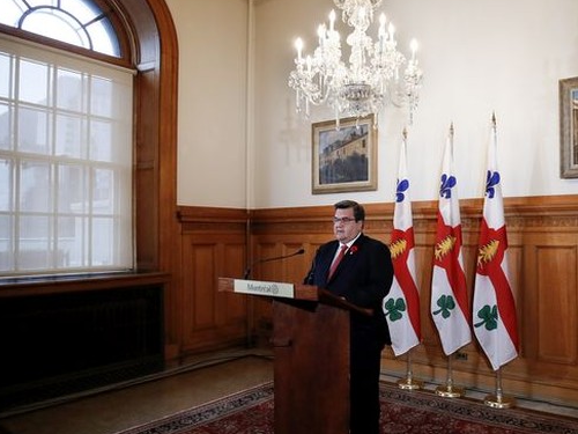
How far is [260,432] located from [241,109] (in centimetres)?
369

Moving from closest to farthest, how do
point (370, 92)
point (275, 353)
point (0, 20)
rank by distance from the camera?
point (275, 353), point (370, 92), point (0, 20)

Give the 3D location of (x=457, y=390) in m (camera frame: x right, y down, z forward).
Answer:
(1.33, 1.36, 4.07)

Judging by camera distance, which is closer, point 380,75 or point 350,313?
point 350,313

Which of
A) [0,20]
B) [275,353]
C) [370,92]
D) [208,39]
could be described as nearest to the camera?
[275,353]

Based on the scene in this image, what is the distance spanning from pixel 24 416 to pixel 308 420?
2.45m

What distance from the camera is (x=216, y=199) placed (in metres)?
5.72

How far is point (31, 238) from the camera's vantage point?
460cm

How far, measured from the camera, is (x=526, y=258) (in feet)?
13.2

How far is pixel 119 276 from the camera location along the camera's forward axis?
15.3 feet

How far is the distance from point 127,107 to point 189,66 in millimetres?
746

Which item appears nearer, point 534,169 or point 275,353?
point 275,353

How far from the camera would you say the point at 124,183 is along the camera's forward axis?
210 inches

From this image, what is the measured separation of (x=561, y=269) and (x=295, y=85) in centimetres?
246

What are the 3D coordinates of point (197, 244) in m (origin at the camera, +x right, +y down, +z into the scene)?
(-0.94, 0.28, 5.51)

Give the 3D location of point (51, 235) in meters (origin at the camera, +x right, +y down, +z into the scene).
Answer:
(-2.06, 0.15, 4.73)

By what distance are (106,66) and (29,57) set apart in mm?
723

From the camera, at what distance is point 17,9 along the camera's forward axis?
462 cm

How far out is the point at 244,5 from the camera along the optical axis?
6001 mm

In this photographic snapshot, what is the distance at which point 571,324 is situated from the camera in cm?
381

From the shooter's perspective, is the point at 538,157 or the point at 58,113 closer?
the point at 538,157

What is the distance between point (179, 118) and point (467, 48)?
287 cm

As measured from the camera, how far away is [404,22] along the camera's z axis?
4794 mm
